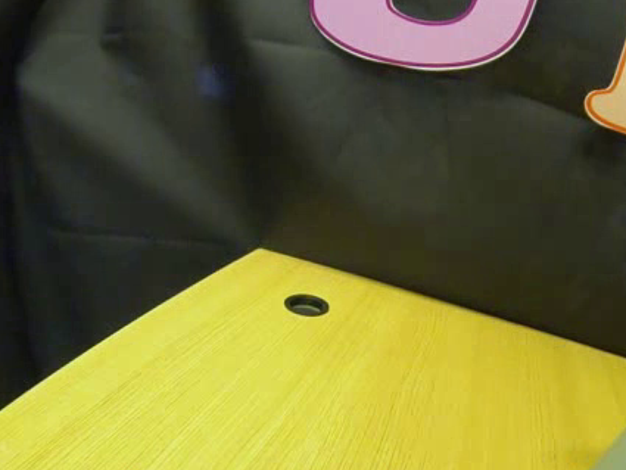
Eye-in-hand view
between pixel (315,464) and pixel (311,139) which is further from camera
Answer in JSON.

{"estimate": "pixel (311,139)"}

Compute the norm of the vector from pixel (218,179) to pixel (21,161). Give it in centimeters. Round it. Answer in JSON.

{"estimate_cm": 31}

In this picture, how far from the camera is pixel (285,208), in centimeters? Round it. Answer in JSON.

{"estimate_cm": 65}

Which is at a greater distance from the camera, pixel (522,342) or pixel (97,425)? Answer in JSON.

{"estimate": "pixel (522,342)"}

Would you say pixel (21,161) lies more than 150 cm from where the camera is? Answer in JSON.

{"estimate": false}

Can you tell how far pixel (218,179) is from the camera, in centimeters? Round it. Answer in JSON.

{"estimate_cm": 64}

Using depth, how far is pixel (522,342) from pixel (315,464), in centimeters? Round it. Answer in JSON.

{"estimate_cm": 37}

